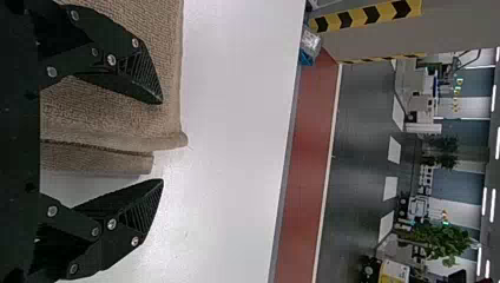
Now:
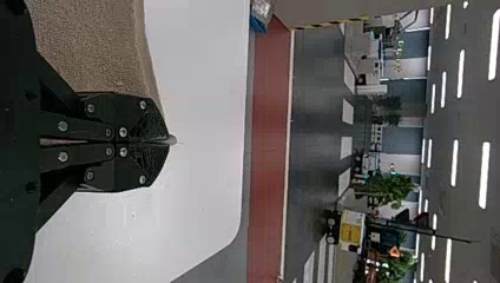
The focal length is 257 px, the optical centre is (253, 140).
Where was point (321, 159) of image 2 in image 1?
[361, 199]
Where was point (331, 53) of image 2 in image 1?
[380, 88]
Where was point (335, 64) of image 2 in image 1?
[384, 99]
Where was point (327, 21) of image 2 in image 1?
[380, 57]
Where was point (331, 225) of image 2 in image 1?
[369, 275]
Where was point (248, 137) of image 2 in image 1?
[285, 171]
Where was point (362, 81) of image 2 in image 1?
[413, 119]
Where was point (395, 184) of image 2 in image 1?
[447, 236]
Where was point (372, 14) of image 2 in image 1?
[433, 51]
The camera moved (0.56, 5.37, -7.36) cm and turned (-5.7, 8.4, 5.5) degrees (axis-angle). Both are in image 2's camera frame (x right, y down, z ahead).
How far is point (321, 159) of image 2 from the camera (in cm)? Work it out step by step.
Same point in image 1: (361, 199)
Lens distortion: small
With the camera's turn undone = (361, 199) rotated by (5.7, -8.4, -5.5) degrees = (321, 162)
Parallax in y = 162 - 159 = 3 px, too small to triangulate
Estimated depth: about 461.5 cm
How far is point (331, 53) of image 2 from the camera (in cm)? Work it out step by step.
Same point in image 1: (380, 88)
Lens distortion: small
With the camera's turn undone = (380, 88) rotated by (5.7, -8.4, -5.5) degrees = (332, 55)
Parallax in y = 55 - 53 = 2 px, too small to triangulate
Estimated depth: about 498.1 cm
